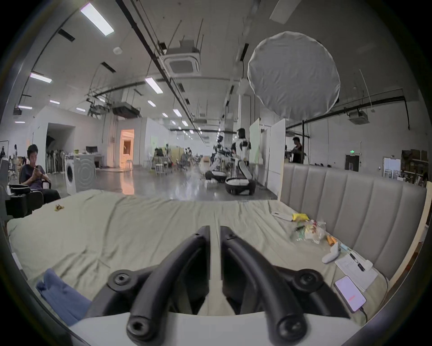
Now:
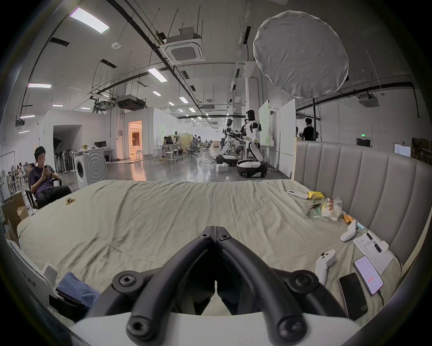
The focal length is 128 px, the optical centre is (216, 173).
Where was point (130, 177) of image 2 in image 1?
[119, 187]
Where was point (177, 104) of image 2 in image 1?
[170, 116]
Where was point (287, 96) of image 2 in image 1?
[278, 116]
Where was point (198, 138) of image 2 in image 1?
[189, 151]
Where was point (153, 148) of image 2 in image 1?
[143, 159]
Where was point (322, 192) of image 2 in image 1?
[307, 214]
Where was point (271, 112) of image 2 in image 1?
[262, 130]
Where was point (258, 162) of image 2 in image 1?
[247, 180]
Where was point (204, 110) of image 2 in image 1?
[197, 125]
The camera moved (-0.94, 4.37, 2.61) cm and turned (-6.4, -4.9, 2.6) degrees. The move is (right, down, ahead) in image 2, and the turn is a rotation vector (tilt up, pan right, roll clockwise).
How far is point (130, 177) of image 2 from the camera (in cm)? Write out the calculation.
Match in image 1: (119, 187)
Lens distortion: too large to triangulate
Depth by eye ≈ 324.8 cm
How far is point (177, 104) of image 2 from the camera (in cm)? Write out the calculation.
Match in image 1: (170, 116)
Lens distortion: too large to triangulate
Depth by eye ≈ 706.9 cm
